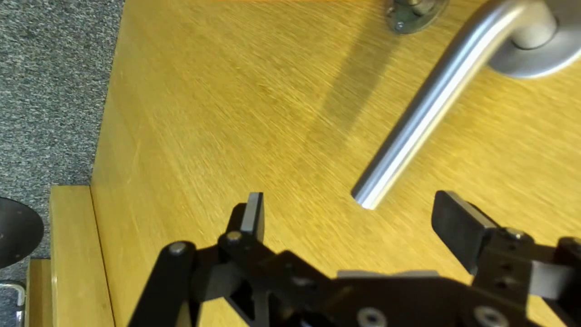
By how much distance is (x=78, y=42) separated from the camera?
0.898 m

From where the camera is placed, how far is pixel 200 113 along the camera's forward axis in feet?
1.562

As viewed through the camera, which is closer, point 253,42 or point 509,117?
point 509,117

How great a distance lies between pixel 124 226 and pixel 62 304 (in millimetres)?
255

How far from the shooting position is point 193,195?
0.484 metres

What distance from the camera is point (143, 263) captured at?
25.57 inches

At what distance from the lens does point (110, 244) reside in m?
0.872

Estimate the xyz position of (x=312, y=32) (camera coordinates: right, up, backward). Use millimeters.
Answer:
(26, 127, -301)

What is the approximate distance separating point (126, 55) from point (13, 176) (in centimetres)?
58.8

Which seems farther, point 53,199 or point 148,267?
point 53,199

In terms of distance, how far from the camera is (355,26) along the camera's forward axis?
0.262 metres

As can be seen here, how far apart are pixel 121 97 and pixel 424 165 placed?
0.864 meters

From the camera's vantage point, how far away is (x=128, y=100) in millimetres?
804

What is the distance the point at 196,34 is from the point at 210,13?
1.92 inches

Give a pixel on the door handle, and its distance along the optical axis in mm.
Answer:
(430,109), 155 mm

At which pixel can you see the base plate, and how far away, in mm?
(522, 63), 176 mm

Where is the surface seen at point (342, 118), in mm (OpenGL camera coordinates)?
(49, 38, -268)

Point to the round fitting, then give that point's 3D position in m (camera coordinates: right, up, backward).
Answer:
[411, 18], at (0.091, 0.105, -0.226)

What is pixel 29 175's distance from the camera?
1031 millimetres
